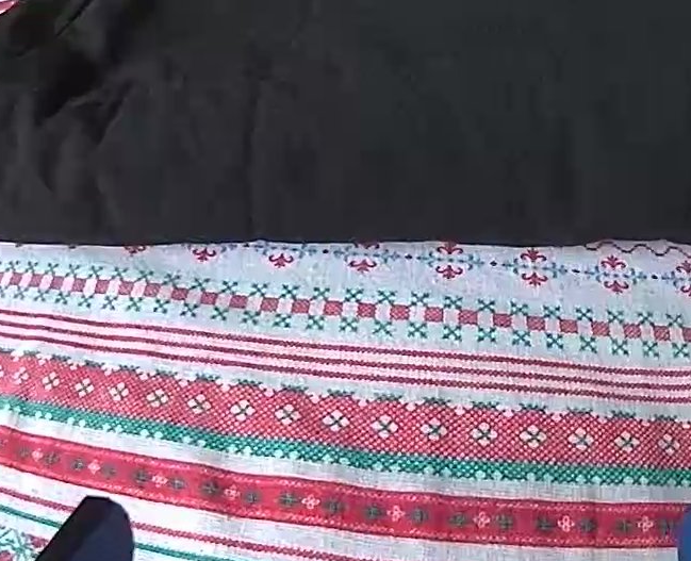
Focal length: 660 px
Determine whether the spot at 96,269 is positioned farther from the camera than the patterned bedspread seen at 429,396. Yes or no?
yes
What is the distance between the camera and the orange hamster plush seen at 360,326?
I don't see any orange hamster plush in this image.
